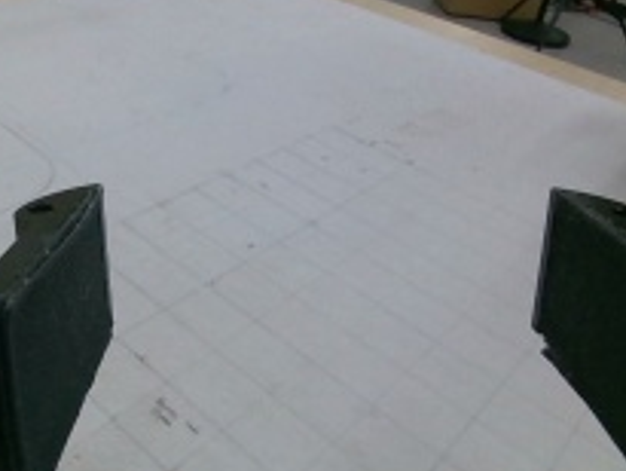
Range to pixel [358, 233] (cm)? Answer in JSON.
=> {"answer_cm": 27.4}
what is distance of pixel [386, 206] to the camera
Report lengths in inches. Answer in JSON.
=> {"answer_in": 11.6}
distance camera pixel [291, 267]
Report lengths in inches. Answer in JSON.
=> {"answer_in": 9.8}
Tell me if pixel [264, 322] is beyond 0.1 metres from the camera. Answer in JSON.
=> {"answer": true}
